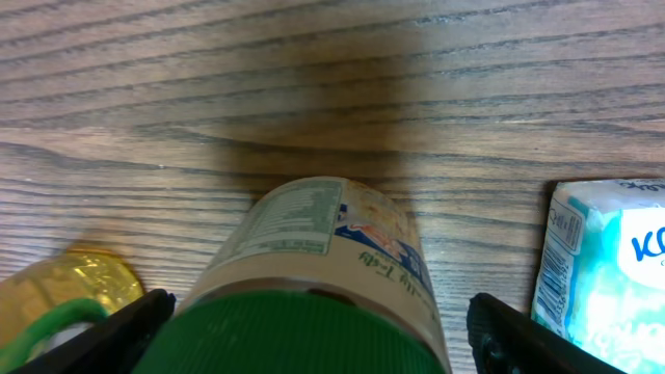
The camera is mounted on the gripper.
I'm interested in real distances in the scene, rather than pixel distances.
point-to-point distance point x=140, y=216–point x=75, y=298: 36 mm
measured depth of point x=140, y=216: 132 mm
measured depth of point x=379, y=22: 97 mm
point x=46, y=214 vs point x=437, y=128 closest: point x=437, y=128
